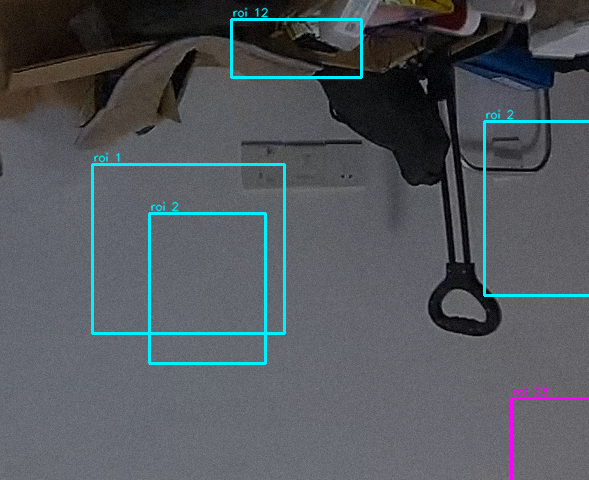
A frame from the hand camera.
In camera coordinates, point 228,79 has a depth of 3.9 ft.
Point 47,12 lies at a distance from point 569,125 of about 4.1 ft.
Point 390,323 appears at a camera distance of 4.4 ft.
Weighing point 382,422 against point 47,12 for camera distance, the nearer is point 47,12.
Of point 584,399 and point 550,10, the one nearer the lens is point 550,10.
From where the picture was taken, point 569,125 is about 5.0 ft away.
